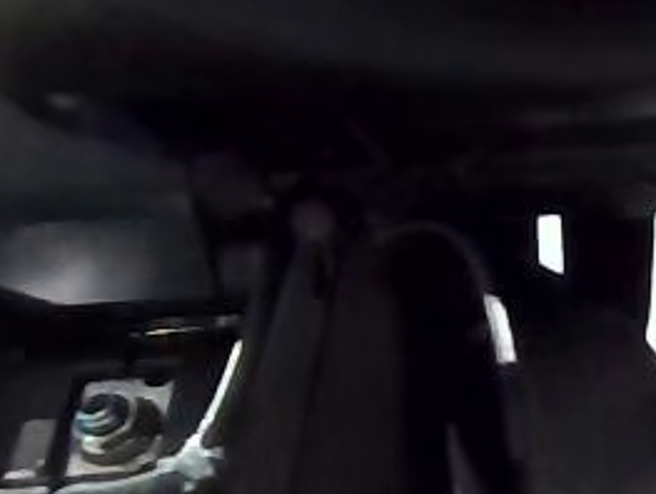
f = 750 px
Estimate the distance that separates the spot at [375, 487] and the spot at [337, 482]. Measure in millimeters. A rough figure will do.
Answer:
5 millimeters
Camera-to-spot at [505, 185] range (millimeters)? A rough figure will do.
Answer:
66 millimeters
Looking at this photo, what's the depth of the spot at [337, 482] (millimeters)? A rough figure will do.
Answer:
66 millimeters
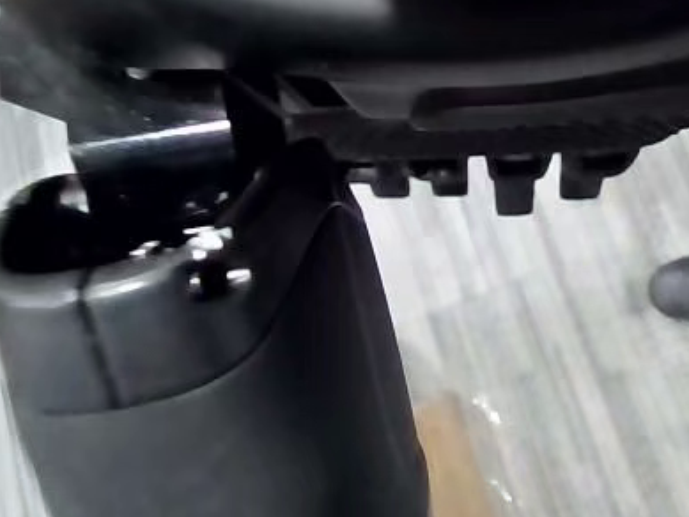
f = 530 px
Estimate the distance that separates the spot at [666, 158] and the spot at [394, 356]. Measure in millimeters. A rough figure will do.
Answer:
576 millimeters
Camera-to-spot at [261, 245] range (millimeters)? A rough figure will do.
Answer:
50 millimeters
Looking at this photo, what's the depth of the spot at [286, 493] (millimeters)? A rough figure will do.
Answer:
53 millimeters
